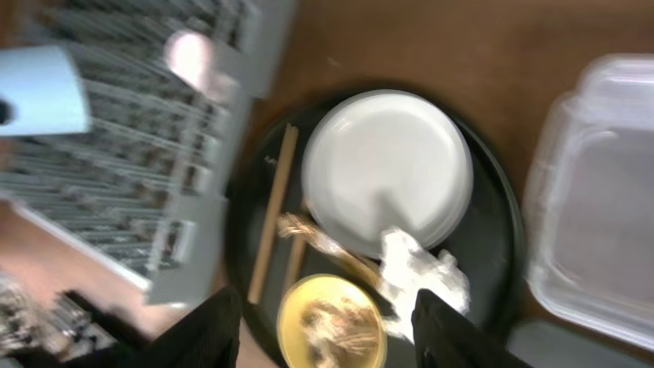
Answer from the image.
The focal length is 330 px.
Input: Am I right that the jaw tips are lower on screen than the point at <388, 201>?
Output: Yes.
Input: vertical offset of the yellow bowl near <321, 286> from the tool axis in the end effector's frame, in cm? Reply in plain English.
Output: In gripper coordinates, the vertical correction needed to align with the yellow bowl near <321, 286> is 19.3 cm down.
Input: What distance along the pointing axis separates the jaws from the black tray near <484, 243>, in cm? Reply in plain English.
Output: To be level with the black tray near <484, 243>, the gripper must still advance 21.4 cm.
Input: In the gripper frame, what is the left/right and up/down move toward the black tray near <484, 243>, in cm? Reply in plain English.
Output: The sideways and vertical offset from the gripper's axis to the black tray near <484, 243> is 16.5 cm right and 12.8 cm down.
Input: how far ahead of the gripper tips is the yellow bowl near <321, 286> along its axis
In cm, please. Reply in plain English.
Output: In the pointing direction, the distance still to close between the jaws and the yellow bowl near <321, 286> is 22.3 cm.
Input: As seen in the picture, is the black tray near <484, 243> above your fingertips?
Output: Yes.
